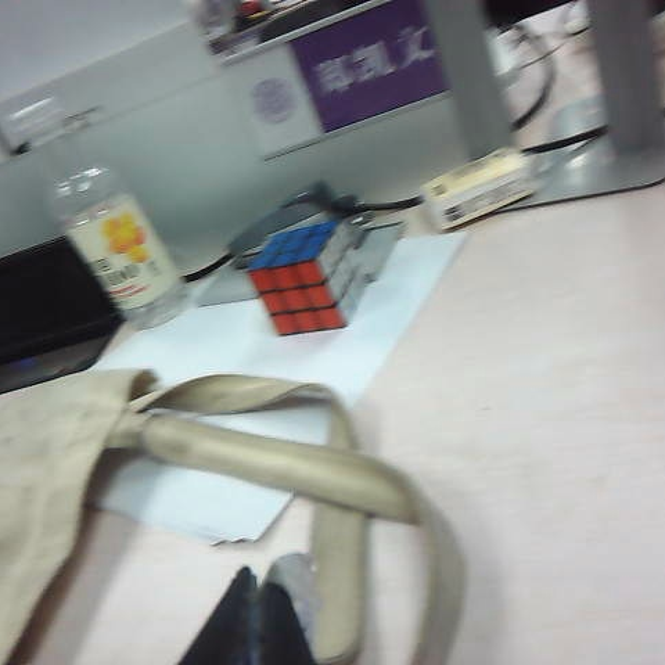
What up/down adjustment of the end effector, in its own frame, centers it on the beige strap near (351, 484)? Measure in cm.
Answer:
13.6 centimetres down
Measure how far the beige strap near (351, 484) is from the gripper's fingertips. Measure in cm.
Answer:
Approximately 20.7 centimetres
